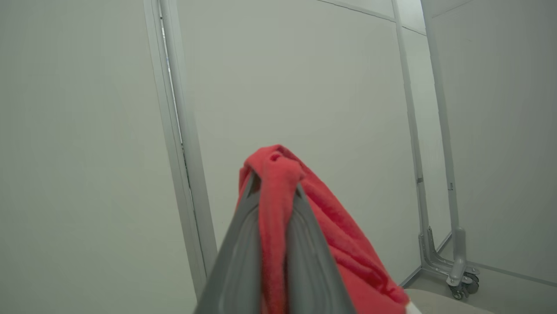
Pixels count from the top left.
Judging by depth only, is the point at [229, 38] nearer to the viewer than the point at [464, 89]? Yes or no?
yes
Let me know the depth of the point at [319, 19]. I need it in m.
0.683 m.
how far away is the point at [394, 51] from the slim vertical metal strip at [173, 131]
I need it in m.
Approximately 0.951 m.
Estimate how far from the lens the point at [161, 236] is. I need it in m.
Somewhere near 0.440 m.
What depth would a depth sensor at the camera report for the slim vertical metal strip at [173, 131]? I need it in m.
Depth: 0.460 m.
How far into the scene is the point at [204, 127], counting from the camera? I need it in m.
Its depth is about 0.492 m.
